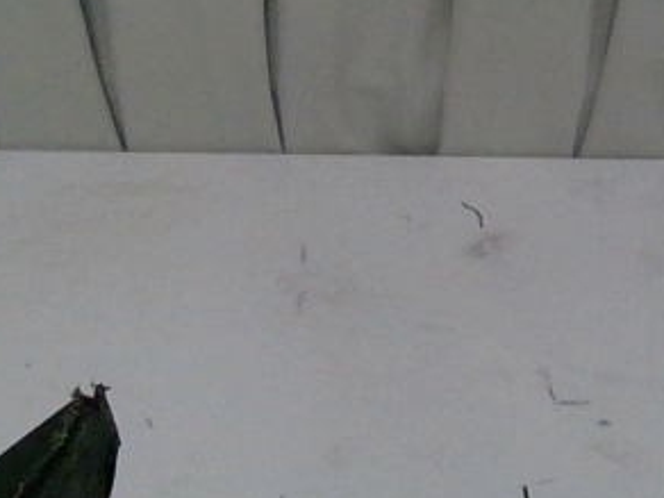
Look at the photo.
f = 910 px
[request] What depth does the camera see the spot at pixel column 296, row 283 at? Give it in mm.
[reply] approx. 567 mm
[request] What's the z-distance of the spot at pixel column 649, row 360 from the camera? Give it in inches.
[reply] approx. 19.7 in
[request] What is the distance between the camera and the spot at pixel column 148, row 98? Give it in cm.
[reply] approx. 67.1 cm
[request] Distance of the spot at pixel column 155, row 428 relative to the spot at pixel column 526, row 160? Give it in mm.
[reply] approx. 369 mm
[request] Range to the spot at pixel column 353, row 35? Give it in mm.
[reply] approx. 632 mm
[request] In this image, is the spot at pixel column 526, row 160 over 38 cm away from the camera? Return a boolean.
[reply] true
